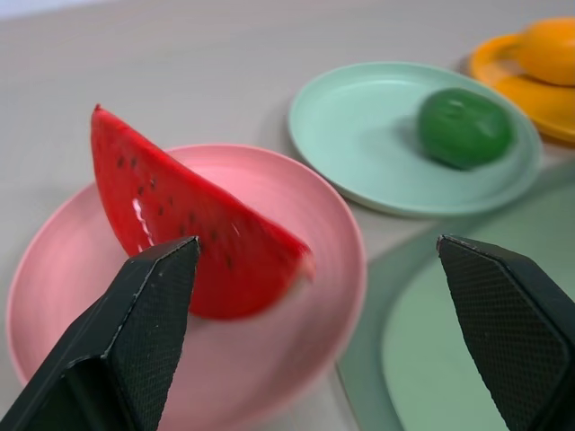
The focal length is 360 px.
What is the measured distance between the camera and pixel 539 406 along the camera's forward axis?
62mm

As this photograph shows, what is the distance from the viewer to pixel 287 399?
0.530ft

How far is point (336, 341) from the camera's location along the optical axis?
0.584 feet

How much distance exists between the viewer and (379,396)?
172mm

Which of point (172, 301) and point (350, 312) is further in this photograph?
point (350, 312)

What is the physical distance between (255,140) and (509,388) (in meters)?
0.272

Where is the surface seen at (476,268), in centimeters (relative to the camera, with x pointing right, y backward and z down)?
(4.4, -8.2, 1.2)

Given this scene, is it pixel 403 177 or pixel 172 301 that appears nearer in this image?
pixel 172 301

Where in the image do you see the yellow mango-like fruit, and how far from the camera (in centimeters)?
[552,46], 34.2 centimeters

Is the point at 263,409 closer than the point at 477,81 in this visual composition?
Yes

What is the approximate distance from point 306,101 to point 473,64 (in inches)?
7.60

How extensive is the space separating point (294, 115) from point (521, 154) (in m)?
0.188

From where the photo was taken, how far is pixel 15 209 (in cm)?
25.8

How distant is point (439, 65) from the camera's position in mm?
411

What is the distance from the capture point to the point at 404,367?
0.180 metres

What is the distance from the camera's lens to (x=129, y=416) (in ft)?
0.202

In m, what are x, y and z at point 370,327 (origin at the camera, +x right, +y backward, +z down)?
(0.046, -0.194, 0.060)

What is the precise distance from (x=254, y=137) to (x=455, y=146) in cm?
16.3
